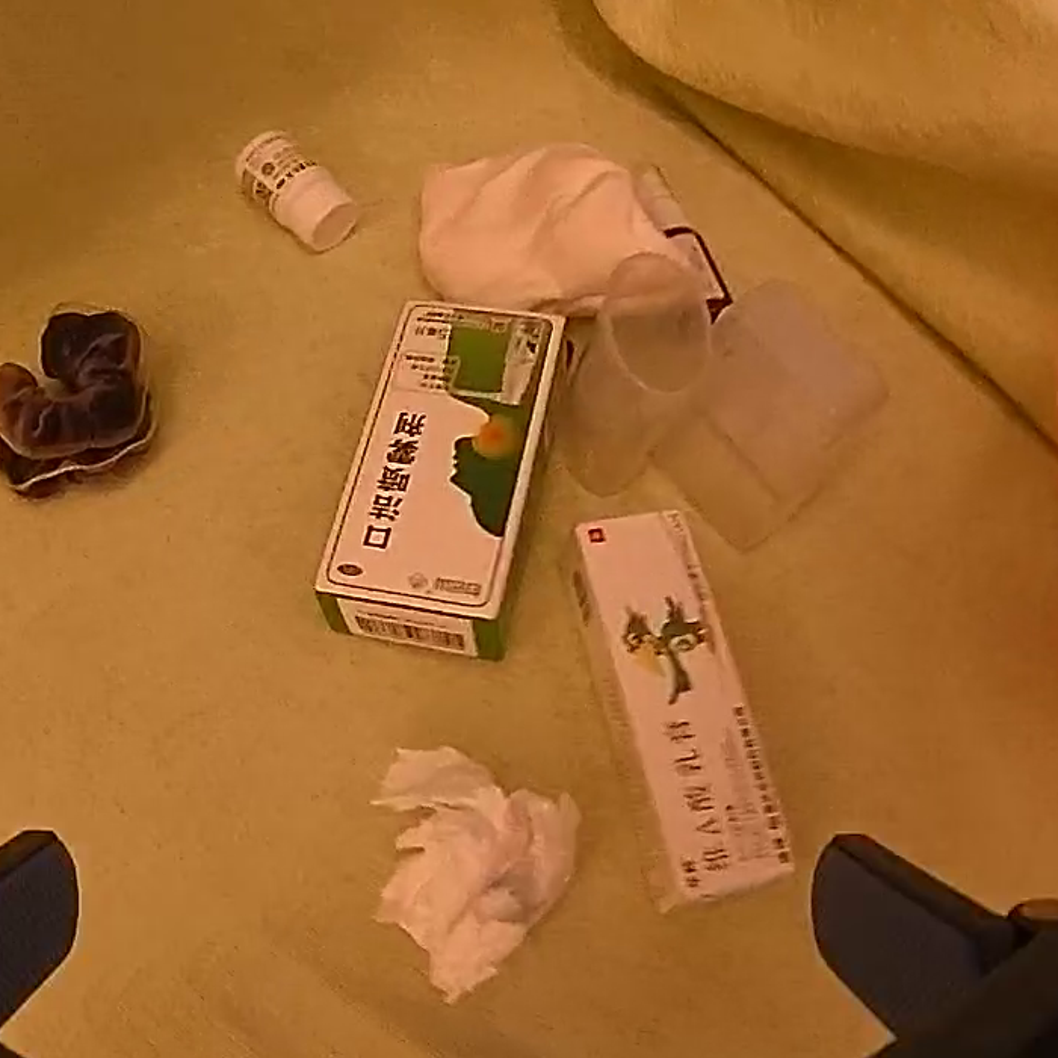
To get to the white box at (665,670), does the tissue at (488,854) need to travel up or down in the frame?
up
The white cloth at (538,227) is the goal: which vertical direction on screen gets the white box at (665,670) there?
up
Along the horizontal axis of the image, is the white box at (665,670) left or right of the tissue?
right
